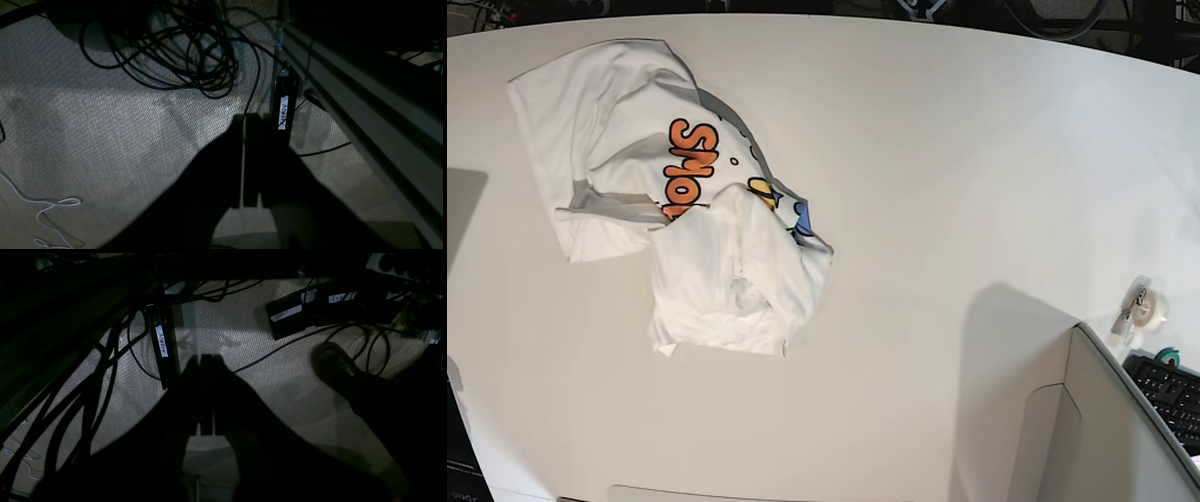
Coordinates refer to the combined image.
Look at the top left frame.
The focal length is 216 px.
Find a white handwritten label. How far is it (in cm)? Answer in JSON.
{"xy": [283, 111], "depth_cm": 60.4}
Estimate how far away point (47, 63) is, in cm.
52.9
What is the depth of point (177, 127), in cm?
65.9
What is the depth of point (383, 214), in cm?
103.6
